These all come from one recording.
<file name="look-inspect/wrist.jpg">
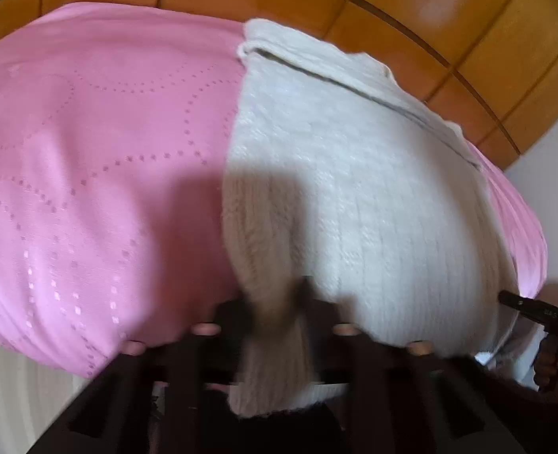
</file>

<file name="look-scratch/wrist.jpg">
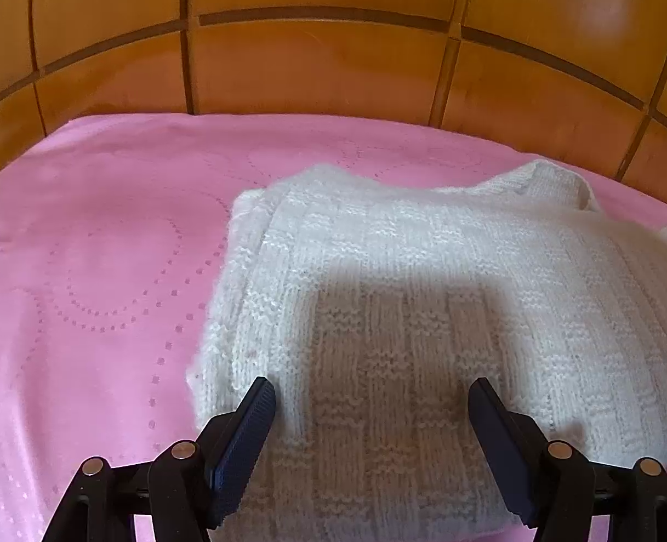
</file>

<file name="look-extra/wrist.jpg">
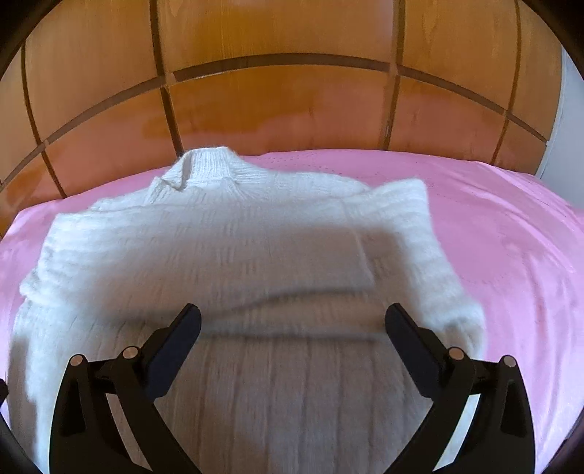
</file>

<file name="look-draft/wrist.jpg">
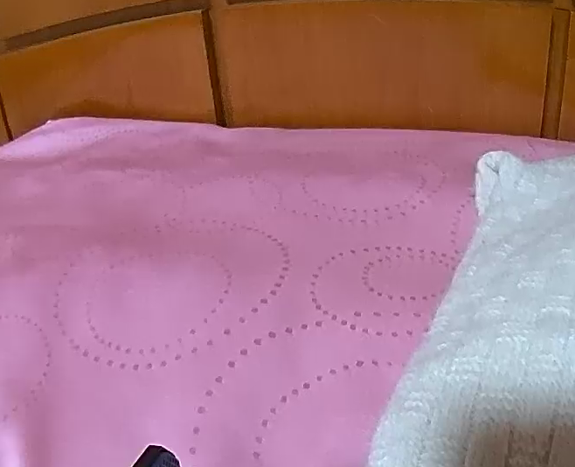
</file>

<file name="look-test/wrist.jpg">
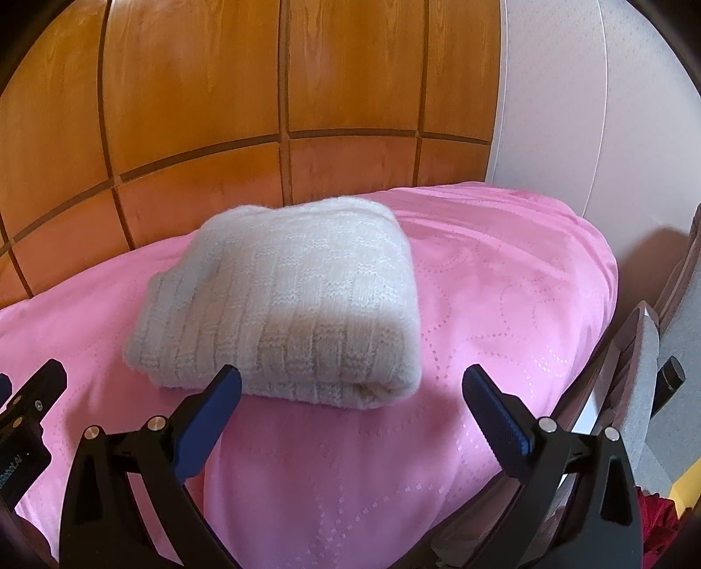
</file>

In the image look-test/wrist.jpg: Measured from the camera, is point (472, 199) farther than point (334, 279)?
yes
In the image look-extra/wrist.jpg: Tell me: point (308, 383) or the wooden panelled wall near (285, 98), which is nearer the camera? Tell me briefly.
Point (308, 383) is closest.
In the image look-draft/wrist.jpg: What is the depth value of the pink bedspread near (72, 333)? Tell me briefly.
It's roughly 29.4 cm from the lens.
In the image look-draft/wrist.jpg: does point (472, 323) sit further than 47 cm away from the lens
no
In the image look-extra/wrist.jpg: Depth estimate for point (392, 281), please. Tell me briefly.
It's roughly 13.2 cm from the lens.
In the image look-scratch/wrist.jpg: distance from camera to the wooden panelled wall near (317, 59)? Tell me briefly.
Somewhere near 43.7 cm.
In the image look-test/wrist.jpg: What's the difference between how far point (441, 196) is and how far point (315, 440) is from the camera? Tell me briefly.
Point (441, 196) is farther by 45.4 cm.
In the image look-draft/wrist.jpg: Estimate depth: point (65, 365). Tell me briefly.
It's 27.1 cm away.
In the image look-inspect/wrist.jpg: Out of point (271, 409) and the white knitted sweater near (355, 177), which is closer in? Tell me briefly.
The closer one is point (271, 409).
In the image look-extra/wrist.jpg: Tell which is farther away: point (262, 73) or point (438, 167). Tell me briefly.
It's point (438, 167).
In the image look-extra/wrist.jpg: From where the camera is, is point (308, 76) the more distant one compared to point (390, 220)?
yes
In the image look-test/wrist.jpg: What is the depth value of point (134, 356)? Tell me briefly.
The depth is 14.7 cm.
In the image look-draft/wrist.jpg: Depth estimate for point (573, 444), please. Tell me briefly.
It's 16.3 cm away.
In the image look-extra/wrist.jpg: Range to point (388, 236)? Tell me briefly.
15.9 cm.
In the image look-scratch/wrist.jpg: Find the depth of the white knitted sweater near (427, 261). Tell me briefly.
18.0 cm from the camera.
